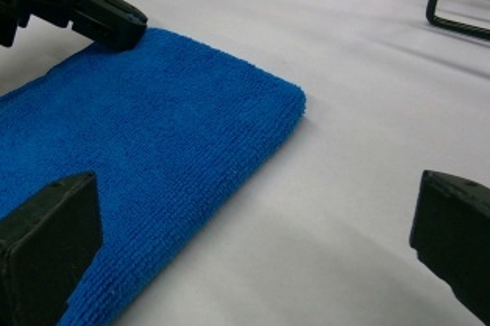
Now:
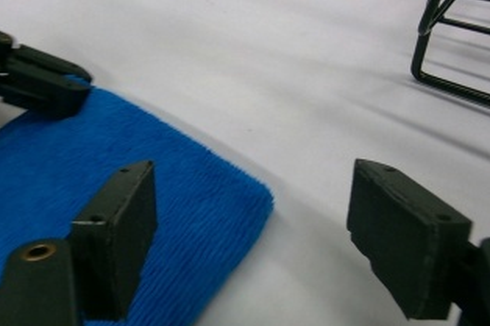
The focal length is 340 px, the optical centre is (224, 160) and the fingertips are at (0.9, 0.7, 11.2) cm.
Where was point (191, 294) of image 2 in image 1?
[238, 161]
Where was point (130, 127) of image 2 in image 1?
[183, 52]
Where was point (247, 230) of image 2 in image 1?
[284, 119]
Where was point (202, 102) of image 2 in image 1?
[242, 42]
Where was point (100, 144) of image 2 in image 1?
[156, 67]
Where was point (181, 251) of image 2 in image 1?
[230, 132]
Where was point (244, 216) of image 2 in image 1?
[282, 109]
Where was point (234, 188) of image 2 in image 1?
[274, 90]
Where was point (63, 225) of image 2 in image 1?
[126, 122]
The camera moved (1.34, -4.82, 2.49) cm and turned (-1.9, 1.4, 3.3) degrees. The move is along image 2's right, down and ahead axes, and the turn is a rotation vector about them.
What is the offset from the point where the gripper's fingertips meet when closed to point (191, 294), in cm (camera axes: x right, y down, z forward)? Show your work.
Same point in image 1: (238, 161)
Lens distortion: small
Without the rotation = (238, 161) rotated by (1.9, -1.4, -3.3) degrees = (229, 149)
Disparity in y = 149 - 294 = -145 px
Pixels from centre = 149 - 160 = -11 px
Depth = (focal length * move down - pixels from centre * move ahead) / disparity = (340 * (-4.82) - (-11) * 2.49) / (-145) = (-1638.8 - (-27.39)) / (-145) = -1611.41 / (-145) = 11.1 cm
Right of the camera = (x - centre x) * depth / focal length = (191 - 224) * 11.1 / 340 = -1.1 cm
Down from the camera = (y - centre y) * depth / focal length = (294 - 160) * 11.1 / 340 = 4.4 cm
Offset = (right, down, depth) - fingertips = (-1.1, 4.4, 11.1) - (0.9, 0.7, 11.2) = (-2.0, 3.7, -0.1) cm
Would closing now pinch that exact spot? no
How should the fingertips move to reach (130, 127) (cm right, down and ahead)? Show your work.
Same point in image 1: (183, 52)
Lens distortion: small
Without the rotation = (183, 52) rotated by (1.9, -1.4, -3.3) degrees = (167, 42)
Disparity in y = 42 - 127 = -85 px
Pixels from centre = 42 - 160 = -118 px
Depth = (focal length * move down - pixels from centre * move ahead) / disparity = (340 * (-4.82) - (-118) * 2.49) / (-85) = (-1638.8 - (-293.82)) / (-85) = -1344.98 / (-85) = 15.8 cm
Right of the camera = (x - centre x) * depth / focal length = (130 - 224) * 15.8 / 340 = -4.4 cm
Down from the camera = (y - centre y) * depth / focal length = (127 - 160) * 15.8 / 340 = -1.5 cm
Offset = (right, down, depth) - fingertips = (-4.4, -1.5, 15.8) - (0.9, 0.7, 11.2) = (-5.3, -2.2, 4.6) cm
Would closing now pinch that exact spot? no
